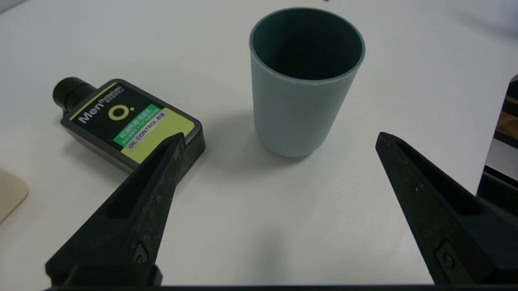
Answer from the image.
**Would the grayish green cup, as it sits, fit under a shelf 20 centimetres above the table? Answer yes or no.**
yes

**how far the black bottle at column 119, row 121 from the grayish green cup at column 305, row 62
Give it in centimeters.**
16.1

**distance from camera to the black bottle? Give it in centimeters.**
21.1

